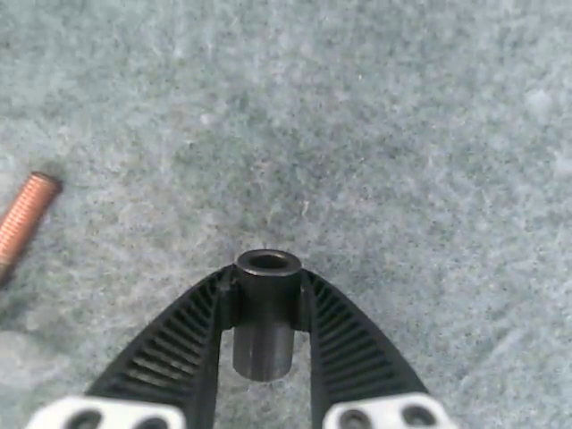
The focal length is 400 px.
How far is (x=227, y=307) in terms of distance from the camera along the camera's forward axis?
4.46 inches

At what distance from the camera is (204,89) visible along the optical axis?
136 mm

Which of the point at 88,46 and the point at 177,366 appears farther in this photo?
the point at 88,46

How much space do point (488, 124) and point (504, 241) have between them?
4.2 cm

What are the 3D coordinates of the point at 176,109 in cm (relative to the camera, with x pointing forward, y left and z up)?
(13.6, 4.0, 3.6)

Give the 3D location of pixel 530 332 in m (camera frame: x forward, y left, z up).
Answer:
(0.145, -0.085, -0.042)

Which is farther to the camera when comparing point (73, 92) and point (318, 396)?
point (73, 92)

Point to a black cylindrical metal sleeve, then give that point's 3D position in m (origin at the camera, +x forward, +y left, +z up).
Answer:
(264, 339), at (0.117, 0.009, -0.036)

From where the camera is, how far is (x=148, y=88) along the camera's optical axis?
0.135 meters

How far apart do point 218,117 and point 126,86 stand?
0.032 metres

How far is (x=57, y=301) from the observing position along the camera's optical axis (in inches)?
5.37

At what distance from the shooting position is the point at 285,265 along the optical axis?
4.75 inches

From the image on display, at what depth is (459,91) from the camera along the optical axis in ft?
0.459

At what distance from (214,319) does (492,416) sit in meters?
0.112

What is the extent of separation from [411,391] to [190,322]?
5.3 cm

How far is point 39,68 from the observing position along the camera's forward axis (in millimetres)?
133

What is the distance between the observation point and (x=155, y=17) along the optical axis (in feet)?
0.440
